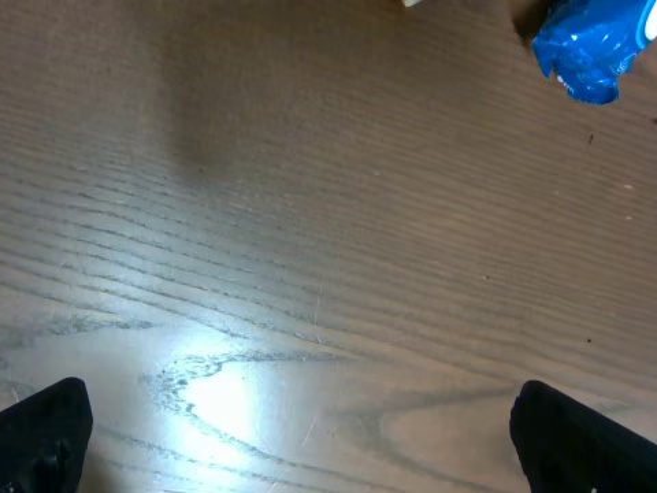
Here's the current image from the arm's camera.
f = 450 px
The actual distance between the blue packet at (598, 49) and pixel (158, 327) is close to 24cm.
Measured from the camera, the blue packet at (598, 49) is 20cm away.
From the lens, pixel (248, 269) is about 22cm away.
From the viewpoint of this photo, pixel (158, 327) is 22cm away.
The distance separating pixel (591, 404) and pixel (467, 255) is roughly 14cm.
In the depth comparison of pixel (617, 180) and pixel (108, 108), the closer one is pixel (108, 108).
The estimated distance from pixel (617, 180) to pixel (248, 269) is 21cm.
